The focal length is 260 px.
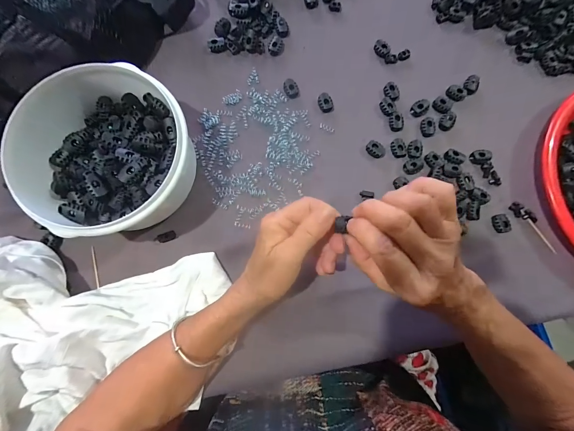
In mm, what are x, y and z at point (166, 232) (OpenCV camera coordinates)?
(-137, 19, 300)

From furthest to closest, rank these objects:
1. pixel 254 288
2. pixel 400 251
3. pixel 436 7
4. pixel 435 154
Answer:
1. pixel 436 7
2. pixel 435 154
3. pixel 254 288
4. pixel 400 251

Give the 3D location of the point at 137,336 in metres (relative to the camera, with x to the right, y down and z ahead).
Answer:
(-0.158, 0.128, 0.279)

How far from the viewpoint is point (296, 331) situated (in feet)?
0.95

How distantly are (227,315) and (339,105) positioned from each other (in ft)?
0.90

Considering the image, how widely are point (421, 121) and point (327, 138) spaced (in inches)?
4.64

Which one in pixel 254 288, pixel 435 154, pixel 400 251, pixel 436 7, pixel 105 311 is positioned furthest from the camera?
pixel 436 7

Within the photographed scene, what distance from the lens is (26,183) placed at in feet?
0.81

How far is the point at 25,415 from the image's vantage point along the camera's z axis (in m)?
0.27

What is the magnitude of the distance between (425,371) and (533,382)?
6.97 inches

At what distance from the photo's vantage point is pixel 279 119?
323 mm

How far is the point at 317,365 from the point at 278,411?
0.187ft

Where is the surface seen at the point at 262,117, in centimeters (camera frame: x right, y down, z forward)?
(-3.1, -12.1, 32.4)

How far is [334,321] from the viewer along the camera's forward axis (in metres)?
0.29

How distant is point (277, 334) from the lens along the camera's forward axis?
0.945 feet

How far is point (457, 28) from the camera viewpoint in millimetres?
348

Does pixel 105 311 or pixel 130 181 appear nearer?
pixel 130 181

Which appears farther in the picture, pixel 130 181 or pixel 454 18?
pixel 454 18

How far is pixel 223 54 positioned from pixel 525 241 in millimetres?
429

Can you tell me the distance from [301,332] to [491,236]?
0.25 metres

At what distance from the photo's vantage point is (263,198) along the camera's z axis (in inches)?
12.23

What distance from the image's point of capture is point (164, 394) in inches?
9.03
